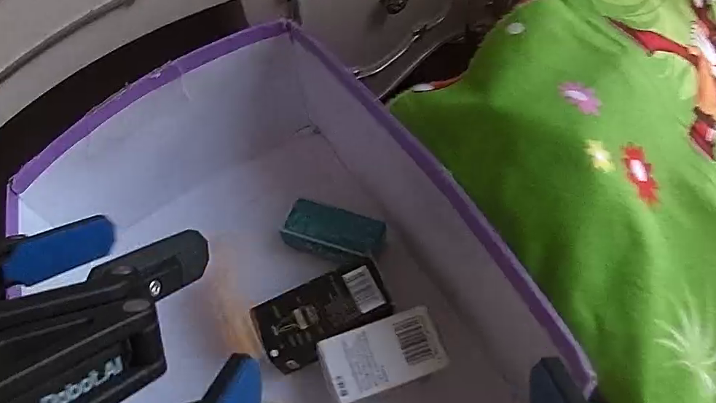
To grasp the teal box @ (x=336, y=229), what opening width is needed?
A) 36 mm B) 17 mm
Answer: A) 36 mm
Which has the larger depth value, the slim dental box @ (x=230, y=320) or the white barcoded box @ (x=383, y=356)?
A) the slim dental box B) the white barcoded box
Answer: A) the slim dental box
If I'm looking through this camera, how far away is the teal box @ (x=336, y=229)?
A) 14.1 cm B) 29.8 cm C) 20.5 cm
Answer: B) 29.8 cm
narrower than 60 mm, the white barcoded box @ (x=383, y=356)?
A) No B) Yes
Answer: B) Yes
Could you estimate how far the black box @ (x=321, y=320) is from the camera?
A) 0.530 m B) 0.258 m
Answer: B) 0.258 m
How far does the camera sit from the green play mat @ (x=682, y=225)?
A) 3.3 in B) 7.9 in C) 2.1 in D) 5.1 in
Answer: B) 7.9 in
